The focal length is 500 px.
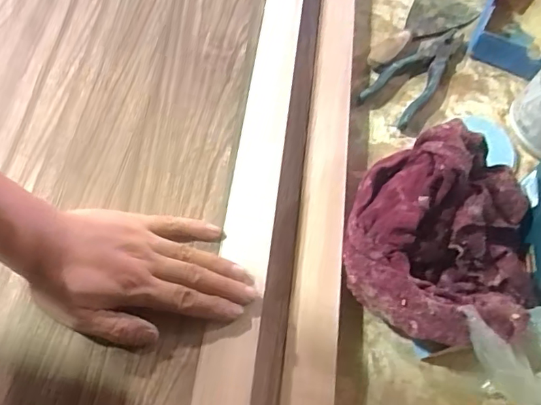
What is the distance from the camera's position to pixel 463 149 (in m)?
0.50

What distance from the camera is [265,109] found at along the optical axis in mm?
992

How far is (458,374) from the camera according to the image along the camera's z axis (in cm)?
49.8

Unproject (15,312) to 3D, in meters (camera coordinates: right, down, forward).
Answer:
(-0.212, 0.092, 0.398)

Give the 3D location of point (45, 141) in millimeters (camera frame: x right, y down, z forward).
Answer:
(-227, -62, 482)

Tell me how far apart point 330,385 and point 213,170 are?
222mm

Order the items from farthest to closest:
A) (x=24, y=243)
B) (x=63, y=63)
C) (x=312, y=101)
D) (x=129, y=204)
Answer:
(x=312, y=101), (x=63, y=63), (x=129, y=204), (x=24, y=243)

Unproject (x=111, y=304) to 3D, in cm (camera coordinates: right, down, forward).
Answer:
(-12.7, 8.1, 39.1)

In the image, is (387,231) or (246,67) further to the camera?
(246,67)

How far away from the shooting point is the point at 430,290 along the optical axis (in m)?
0.47

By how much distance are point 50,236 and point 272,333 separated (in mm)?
212

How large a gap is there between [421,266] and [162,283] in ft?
0.81

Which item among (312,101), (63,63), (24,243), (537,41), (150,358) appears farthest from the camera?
(537,41)

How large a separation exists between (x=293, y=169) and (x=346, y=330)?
6.83 inches

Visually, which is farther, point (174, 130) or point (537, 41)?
point (537, 41)

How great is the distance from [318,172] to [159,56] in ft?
0.72

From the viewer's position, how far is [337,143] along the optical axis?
57.2 centimetres

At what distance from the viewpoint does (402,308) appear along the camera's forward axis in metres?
0.46

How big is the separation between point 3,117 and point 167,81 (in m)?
0.18

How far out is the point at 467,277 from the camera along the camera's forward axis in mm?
502

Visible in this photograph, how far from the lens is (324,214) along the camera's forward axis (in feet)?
1.75

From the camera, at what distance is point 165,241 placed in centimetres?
43.1

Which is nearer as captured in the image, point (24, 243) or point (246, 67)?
point (24, 243)
